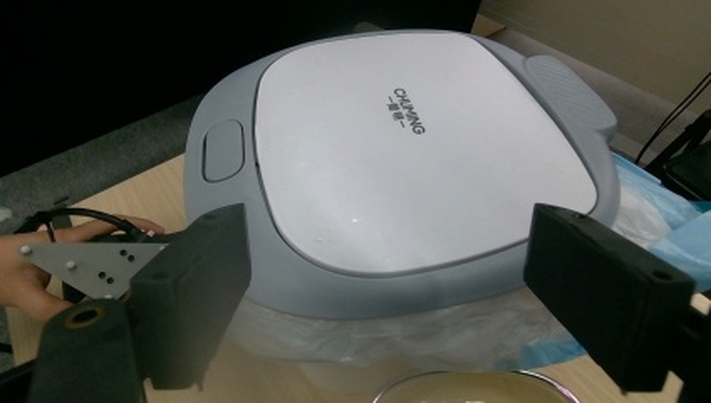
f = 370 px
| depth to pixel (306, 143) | 0.178 m |
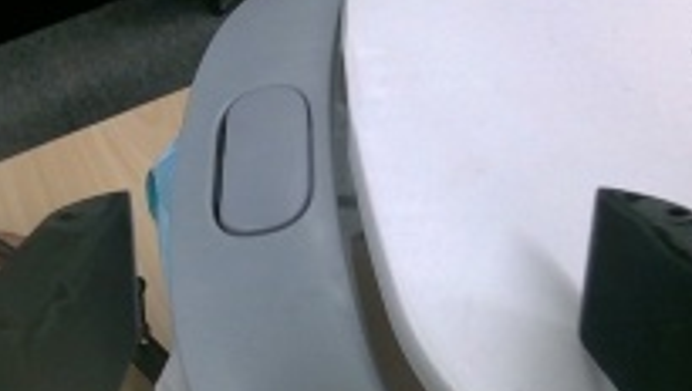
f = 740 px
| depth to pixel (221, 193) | 0.154 m |
